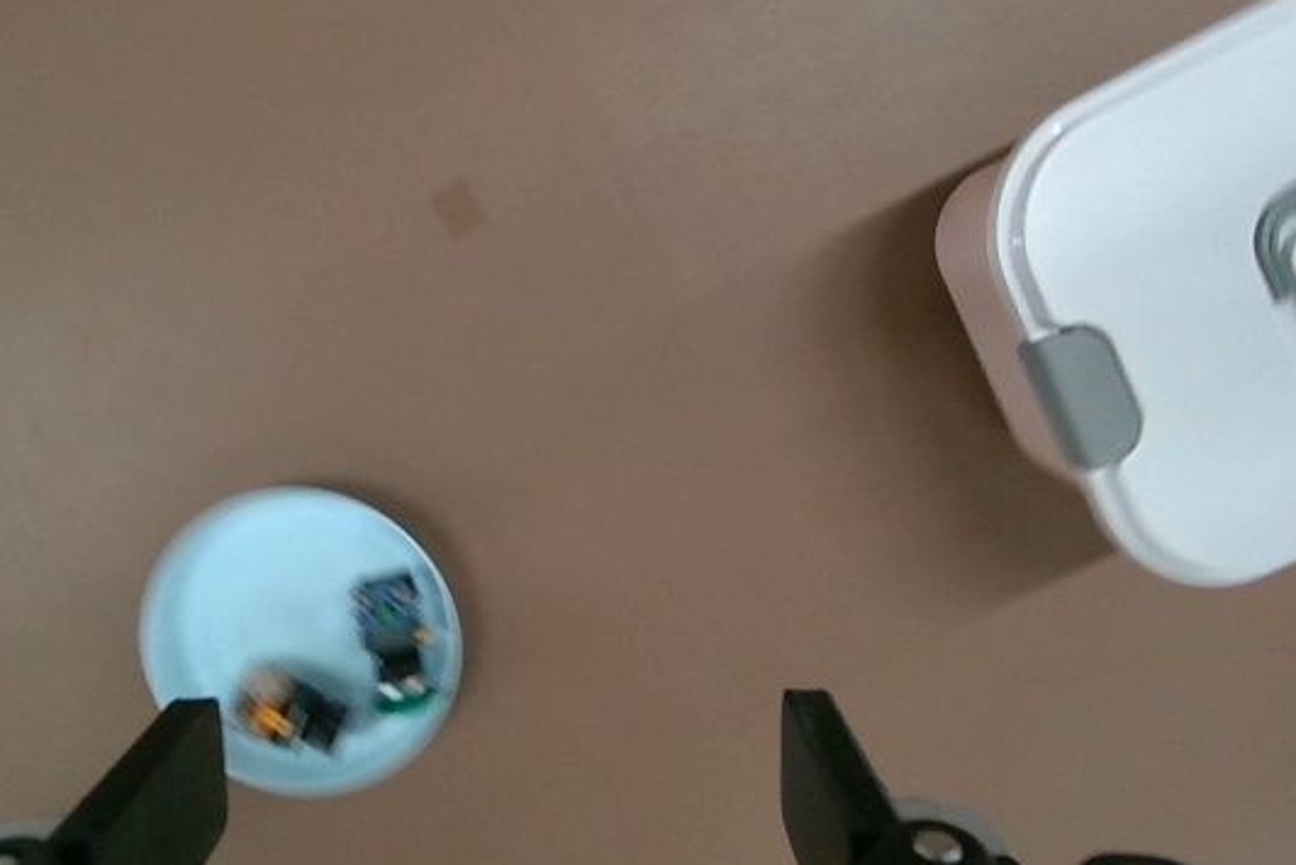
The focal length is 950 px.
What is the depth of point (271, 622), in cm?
56.8
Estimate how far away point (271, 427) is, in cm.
56.0
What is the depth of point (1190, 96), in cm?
39.6
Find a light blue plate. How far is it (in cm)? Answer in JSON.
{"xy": [249, 588], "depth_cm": 56.5}
